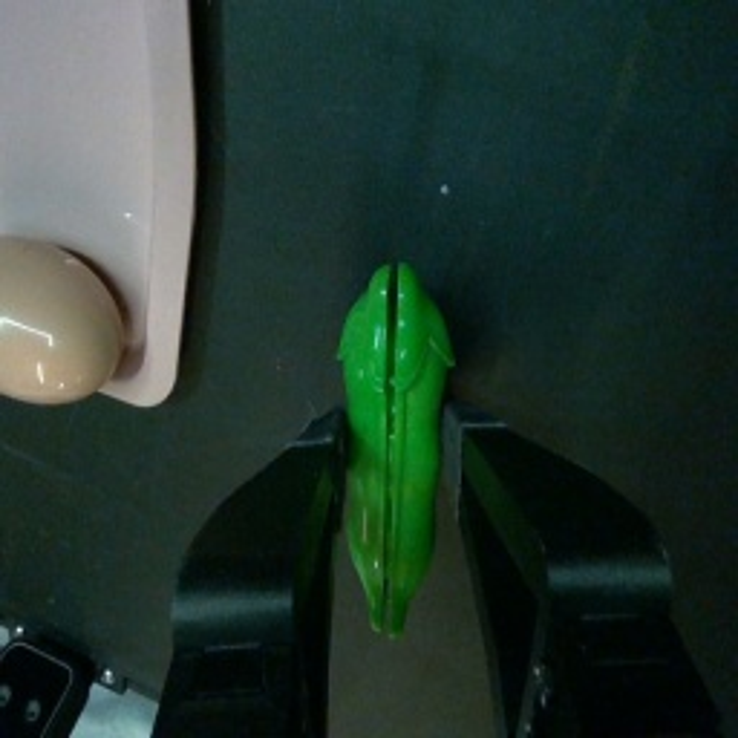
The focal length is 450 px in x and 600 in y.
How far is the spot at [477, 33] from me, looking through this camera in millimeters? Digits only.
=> 128
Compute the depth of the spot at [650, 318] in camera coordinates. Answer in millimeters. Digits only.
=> 144
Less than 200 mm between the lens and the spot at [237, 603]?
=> Yes.
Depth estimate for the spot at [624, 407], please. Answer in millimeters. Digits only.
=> 155
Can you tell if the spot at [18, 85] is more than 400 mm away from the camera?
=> No.
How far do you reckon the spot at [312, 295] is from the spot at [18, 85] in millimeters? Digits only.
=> 121
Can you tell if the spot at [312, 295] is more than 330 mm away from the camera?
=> No.
